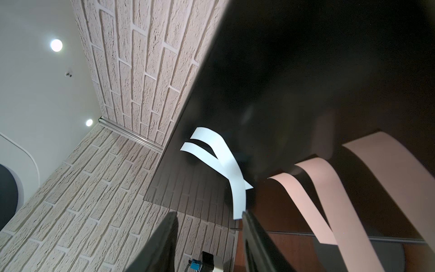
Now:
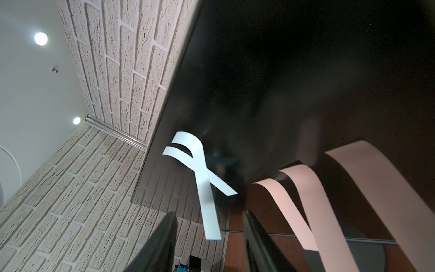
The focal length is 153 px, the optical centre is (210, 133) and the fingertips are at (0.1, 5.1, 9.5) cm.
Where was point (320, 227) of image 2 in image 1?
[338, 220]
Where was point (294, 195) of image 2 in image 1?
[309, 189]
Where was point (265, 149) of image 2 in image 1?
[276, 146]
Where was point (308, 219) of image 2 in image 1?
[325, 213]
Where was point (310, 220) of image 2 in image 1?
[327, 213]
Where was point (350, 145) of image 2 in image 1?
[368, 137]
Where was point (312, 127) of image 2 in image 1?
[327, 121]
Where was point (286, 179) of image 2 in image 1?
[301, 174]
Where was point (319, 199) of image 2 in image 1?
[336, 192]
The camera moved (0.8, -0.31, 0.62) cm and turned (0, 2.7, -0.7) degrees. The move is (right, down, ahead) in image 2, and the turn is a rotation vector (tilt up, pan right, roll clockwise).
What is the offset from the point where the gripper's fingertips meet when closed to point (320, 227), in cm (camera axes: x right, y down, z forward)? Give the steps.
Match in image 1: (338, 220)
Lens distortion: small, but non-square pixels can throw off triangulation
Depth by eye ≈ 9.9 cm
Right of the camera ≈ 7.2 cm
Down from the camera ≈ 5.7 cm
From the fingertips = (right, down, depth) − fingertips = (7.2, 5.7, 9.9) − (0.1, 5.1, 9.5) = (7.1, 0.6, 0.4) cm
Would closing now pinch that exact spot? no
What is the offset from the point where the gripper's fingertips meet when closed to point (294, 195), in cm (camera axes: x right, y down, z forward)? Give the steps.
Match in image 1: (309, 189)
Lens distortion: small
Corrected for the turn = (309, 189) rotated by (0, -2.7, 0.7) degrees = (298, 189)
Shift in y = 189 − 195 = -6 px, too small to triangulate
Depth by eye ≈ 12.8 cm
Right of the camera ≈ 7.0 cm
Down from the camera ≈ 4.8 cm
From the fingertips = (right, down, depth) − fingertips = (7.0, 4.8, 12.8) − (0.1, 5.1, 9.5) = (6.9, -0.3, 3.3) cm
Would closing now pinch that exact spot? no
